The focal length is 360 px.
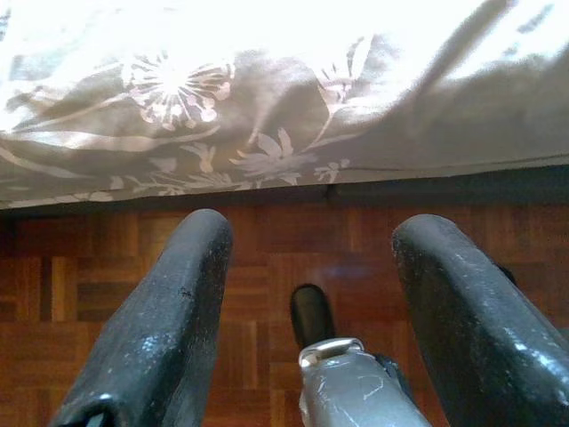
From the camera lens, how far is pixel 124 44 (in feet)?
0.875

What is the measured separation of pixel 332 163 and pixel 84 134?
214mm

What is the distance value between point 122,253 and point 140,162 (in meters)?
0.472

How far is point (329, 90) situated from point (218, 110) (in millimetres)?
87

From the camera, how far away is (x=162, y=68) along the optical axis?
267 mm

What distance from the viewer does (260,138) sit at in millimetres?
289

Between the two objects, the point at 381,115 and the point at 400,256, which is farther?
the point at 381,115

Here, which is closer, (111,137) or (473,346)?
(473,346)

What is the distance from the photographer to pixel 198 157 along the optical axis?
31.5 centimetres

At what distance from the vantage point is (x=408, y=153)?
1.028ft

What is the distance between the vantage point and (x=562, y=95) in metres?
0.259

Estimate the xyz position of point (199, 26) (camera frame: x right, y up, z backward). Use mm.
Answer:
(-63, 139, -262)

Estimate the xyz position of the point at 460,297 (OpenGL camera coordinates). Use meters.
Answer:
(0.033, -0.016, -0.066)

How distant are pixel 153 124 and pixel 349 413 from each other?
248mm

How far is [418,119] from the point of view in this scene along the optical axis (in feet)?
0.893

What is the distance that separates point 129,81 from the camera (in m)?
0.270

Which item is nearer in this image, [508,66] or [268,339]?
[508,66]
